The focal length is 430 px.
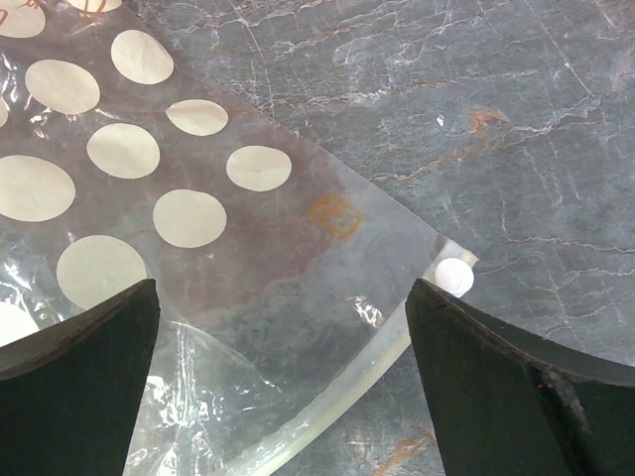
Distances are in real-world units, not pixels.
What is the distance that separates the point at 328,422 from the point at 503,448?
8.5cm

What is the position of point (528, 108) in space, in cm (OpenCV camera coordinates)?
(10.6, -6.5, 22.4)

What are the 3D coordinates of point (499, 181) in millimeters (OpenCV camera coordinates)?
(88, -27, 215)

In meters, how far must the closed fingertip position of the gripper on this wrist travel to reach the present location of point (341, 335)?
0.049

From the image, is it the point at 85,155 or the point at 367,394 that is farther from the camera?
the point at 367,394

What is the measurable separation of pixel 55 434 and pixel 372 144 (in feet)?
0.594

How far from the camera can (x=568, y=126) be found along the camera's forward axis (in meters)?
0.222

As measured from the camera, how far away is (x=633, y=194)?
0.215m

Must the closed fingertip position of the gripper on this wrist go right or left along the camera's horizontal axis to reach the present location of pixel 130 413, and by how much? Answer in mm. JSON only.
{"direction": "left", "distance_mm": 40}

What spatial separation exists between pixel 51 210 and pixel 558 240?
0.719 feet

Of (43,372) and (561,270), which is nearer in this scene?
(43,372)

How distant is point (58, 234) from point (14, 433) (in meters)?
0.096

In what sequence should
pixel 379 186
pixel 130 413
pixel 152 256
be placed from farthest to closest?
pixel 379 186, pixel 152 256, pixel 130 413

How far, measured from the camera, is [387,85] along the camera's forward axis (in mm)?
225

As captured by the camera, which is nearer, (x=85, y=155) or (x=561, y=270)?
(x=85, y=155)

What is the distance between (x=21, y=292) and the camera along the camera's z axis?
0.134 meters

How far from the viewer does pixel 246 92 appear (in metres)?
0.223

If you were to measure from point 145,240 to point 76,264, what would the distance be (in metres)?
0.026

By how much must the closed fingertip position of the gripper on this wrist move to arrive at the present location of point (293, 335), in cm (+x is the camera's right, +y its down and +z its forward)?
(0.2, 2.3, 2.9)

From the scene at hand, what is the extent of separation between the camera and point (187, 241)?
0.554 ft

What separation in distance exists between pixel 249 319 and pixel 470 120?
5.83 inches

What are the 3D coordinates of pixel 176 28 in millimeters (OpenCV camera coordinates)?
(-78, -116, 231)

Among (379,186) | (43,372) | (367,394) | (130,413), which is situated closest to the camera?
(43,372)

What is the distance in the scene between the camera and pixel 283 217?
0.640 ft

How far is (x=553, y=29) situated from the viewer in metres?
0.234

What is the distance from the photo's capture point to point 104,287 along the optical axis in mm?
145

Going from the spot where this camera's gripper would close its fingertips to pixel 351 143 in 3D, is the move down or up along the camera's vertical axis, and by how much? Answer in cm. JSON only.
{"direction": "up", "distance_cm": 6.5}
